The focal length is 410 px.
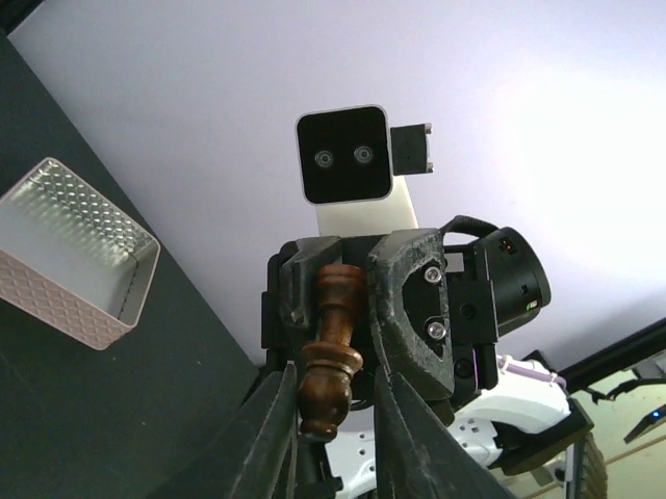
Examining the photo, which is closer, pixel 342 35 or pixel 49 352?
pixel 49 352

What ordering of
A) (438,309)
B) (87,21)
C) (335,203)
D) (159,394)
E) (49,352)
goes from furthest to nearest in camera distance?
(87,21), (159,394), (49,352), (335,203), (438,309)

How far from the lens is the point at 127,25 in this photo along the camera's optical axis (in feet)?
2.15

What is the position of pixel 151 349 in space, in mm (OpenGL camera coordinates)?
(-233, -125, -517)

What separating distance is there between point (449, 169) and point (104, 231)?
1.699ft

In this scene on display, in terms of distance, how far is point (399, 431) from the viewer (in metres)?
0.07

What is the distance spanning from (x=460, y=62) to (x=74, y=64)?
0.63 metres

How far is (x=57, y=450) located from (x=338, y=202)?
35.3 cm

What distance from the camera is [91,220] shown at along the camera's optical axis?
0.53 m

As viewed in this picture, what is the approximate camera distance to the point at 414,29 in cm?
61.6

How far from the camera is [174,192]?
705 millimetres

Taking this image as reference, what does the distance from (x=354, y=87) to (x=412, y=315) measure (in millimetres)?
567

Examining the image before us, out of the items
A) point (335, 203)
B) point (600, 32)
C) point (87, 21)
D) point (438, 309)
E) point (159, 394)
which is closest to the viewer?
point (438, 309)

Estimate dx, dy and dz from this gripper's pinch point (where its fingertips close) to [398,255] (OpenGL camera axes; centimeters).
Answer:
(1.7, 3.2, -1.8)

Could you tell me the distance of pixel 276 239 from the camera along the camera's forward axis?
708 millimetres

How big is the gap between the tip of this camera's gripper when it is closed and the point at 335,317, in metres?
0.02

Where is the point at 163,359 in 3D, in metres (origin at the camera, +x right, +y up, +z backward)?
(-0.222, -0.139, -0.527)

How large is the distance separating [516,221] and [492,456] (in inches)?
14.79

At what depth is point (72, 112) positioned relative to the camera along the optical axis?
27.20 inches

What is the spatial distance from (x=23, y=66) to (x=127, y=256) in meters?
0.35

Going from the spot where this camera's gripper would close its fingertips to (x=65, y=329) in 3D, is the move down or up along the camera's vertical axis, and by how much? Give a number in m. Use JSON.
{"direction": "down", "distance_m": 0.047}

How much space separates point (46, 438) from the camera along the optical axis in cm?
35.1

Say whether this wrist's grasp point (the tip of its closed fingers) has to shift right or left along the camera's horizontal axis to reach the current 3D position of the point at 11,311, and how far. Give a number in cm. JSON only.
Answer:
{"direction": "left", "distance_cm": 31.1}

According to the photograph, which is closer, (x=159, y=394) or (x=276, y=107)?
(x=159, y=394)

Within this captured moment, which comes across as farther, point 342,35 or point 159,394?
point 342,35

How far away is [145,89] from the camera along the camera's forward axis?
0.67 metres

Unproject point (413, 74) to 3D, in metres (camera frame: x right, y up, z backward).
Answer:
(0.123, 0.276, -0.631)
